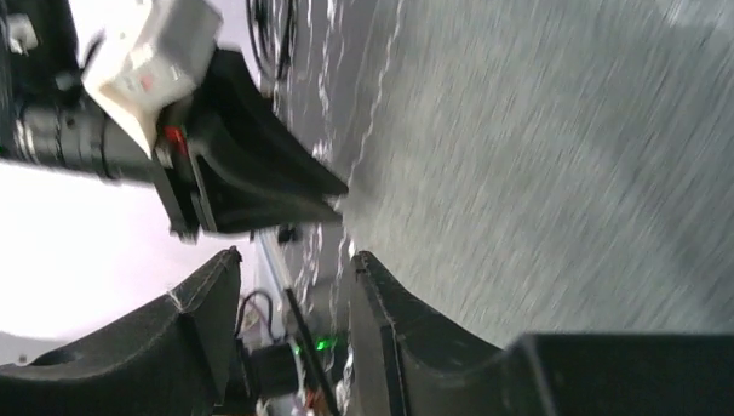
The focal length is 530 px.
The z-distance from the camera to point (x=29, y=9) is 22.2 centimeters.
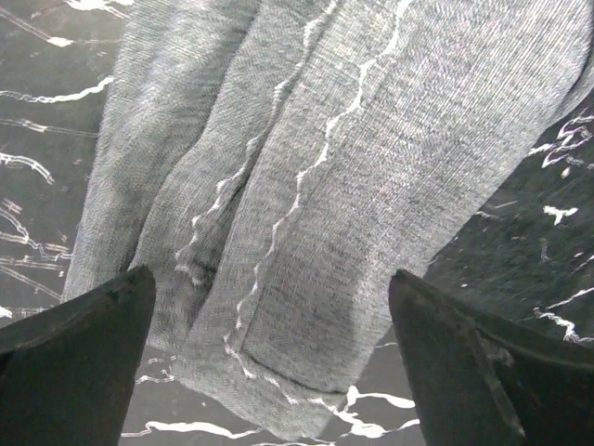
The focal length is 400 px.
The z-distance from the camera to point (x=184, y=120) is 14.3 centimeters.
